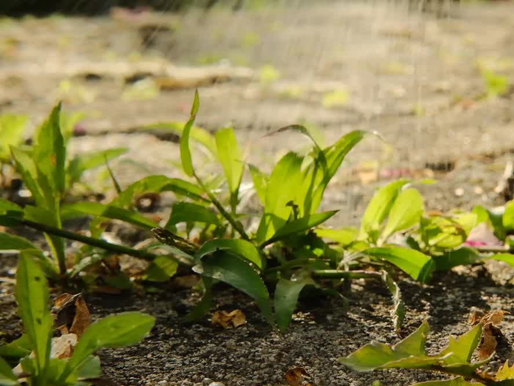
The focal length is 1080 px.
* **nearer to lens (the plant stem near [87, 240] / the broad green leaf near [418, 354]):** broad green leaf
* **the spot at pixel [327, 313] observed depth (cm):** 43.2
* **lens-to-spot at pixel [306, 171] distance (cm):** 44.4
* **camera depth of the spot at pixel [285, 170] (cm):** 43.8
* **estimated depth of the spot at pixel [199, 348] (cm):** 40.0
